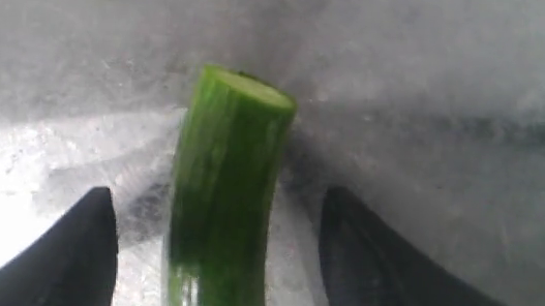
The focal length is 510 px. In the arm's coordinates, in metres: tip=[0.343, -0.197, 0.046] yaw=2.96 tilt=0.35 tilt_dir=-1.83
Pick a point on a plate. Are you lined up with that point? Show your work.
Plate: at (421, 19)
Going straight down, the gripper lands at: (219, 224)
Offset right in the picture ≈ 0.054 m
Offset up in the picture ≈ 0.051 m
Picture right, in the arm's axes = (cos(yaw), sin(yaw)) = (cos(2.96), sin(2.96)) = (-0.984, 0.181)
Picture up, in the arm's axes = (-sin(yaw), cos(yaw)) = (-0.181, -0.984)
Move = offset right × picture right + offset up × picture up = 0.054 × (-0.984, 0.181) + 0.051 × (-0.181, -0.984) = (-0.062, -0.040) m
Goal = tip + move = (0.343, -0.197) + (-0.062, -0.040) = (0.281, -0.237) m
Length of the move = √((-0.062)² + (-0.040)²) = 0.074 m
Lined up (within 0.02 m)? 0.074 ≥ 0.02, so no
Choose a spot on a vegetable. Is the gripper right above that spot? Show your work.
Vegetable: at (229, 153)
Going straight down, the gripper lands at: (219, 224)
Offset right in the picture ≈ 0.002 m
Offset up in the picture ≈ 0.019 m
Picture right, in the arm's axes = (cos(yaw), sin(yaw)) = (cos(2.96), sin(2.96)) = (-0.984, 0.181)
Picture up, in the arm's axes = (-sin(yaw), cos(yaw)) = (-0.181, -0.984)
Move = offset right × picture right + offset up × picture up = 0.002 × (-0.984, 0.181) + 0.019 × (-0.181, -0.984) = (-0.005, -0.018) m
Goal = tip + move = (0.343, -0.197) + (-0.005, -0.018) = (0.338, -0.215) m
Length of the move = √((-0.005)² + (-0.018)²) = 0.019 m
Lined up (within 0.02 m)? 0.019 < 0.02, so yes
